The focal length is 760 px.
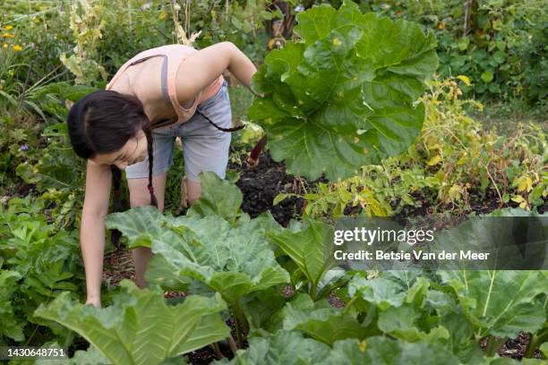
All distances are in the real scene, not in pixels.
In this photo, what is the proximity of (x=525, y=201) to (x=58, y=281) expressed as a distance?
7.71ft

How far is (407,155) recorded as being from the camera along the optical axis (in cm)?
424

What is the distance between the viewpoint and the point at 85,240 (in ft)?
8.88

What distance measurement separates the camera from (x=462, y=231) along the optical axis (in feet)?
8.33

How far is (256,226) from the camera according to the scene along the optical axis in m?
2.64

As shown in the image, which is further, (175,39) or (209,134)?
(175,39)

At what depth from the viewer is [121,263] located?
12.4ft

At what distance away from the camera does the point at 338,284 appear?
2604 millimetres

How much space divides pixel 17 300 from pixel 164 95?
903 mm

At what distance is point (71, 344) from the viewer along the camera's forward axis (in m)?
2.77

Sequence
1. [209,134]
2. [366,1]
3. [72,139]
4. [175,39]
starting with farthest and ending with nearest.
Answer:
1. [366,1]
2. [175,39]
3. [209,134]
4. [72,139]

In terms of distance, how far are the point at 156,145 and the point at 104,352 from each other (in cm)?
136

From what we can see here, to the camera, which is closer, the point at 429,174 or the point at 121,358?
the point at 121,358

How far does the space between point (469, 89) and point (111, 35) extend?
3.29 meters

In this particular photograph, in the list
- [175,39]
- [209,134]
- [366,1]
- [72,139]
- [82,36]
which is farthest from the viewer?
[366,1]

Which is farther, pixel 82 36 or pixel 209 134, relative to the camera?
pixel 82 36

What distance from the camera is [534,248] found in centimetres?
251

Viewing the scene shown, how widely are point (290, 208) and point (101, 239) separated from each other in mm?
1645

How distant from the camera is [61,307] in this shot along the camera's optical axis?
196cm

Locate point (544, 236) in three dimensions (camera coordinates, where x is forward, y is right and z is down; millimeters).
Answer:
(2582, 923, 185)

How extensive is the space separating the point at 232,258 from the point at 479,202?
2.12 meters

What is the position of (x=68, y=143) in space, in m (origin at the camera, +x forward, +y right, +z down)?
(3.66, -0.99, -0.19)

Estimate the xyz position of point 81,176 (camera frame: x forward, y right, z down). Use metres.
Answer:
(3.76, -0.95, -0.03)
